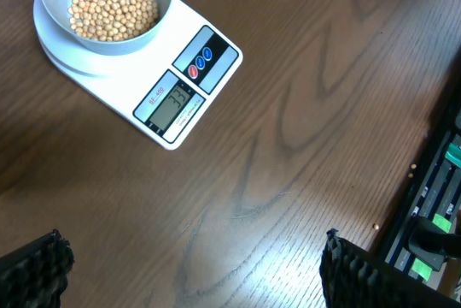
How much lateral travel brings the tool tip in line with the bowl near [123, 47]? Reply in plain English. Answer: Lining my fingers up with the bowl near [123, 47] takes a sideways move of 71 mm to the left.
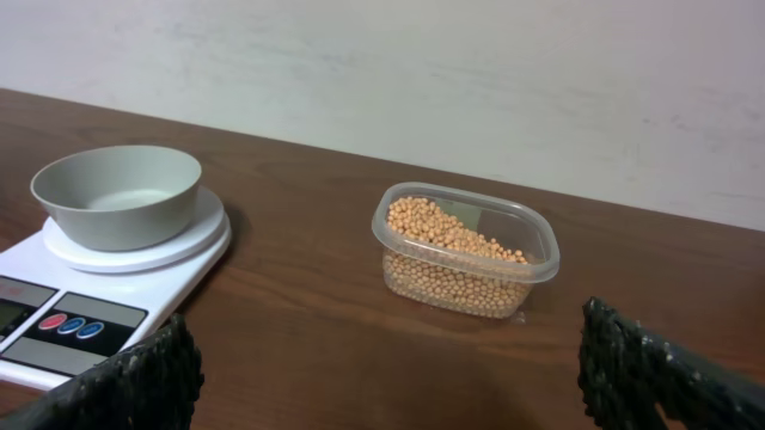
How much lateral travel brings the tool tip in line with the scale near [89, 299]? Reply in plain English. Answer: Lining my fingers up with the scale near [89, 299] takes a sideways move of 213 mm to the left.
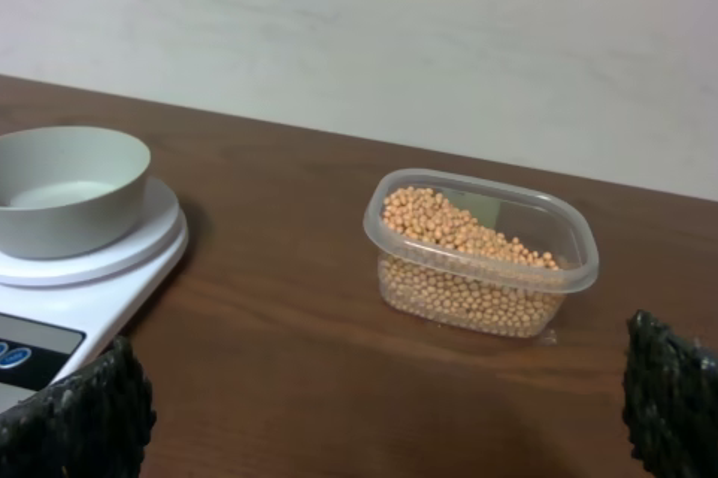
How much lateral travel brings the tool tip in line with the scale near [9, 320]? Reply in plain English. Answer: Lining my fingers up with the scale near [9, 320] takes a sideways move of 213 mm to the left.
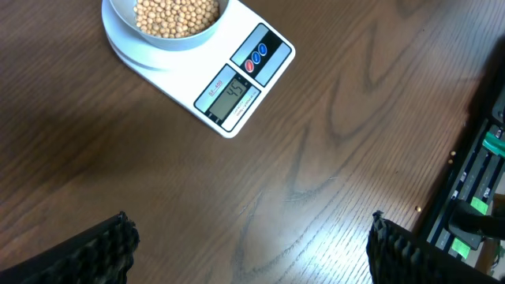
How much lateral travel brings the tool tip in line with the scale near [218, 77]? Reply in plain English. Answer: Lining my fingers up with the scale near [218, 77] takes a sideways move of 44 mm to the left.
